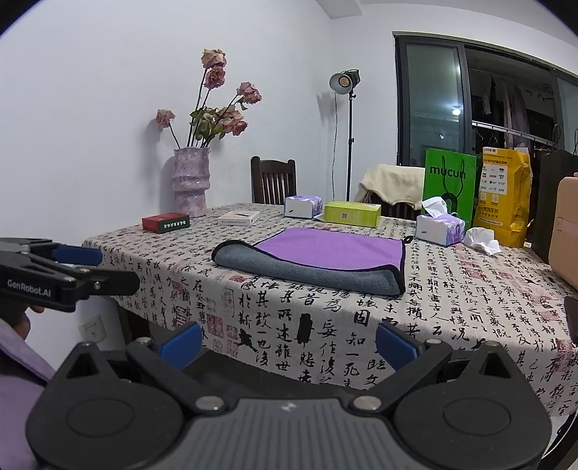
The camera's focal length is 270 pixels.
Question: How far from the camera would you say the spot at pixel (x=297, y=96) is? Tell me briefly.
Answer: 1.58 metres, roughly.

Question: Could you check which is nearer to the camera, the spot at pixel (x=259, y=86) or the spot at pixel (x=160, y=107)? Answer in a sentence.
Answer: I'd say the spot at pixel (x=160, y=107).

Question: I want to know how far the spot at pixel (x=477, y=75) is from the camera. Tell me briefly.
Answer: Around 2.19 metres.

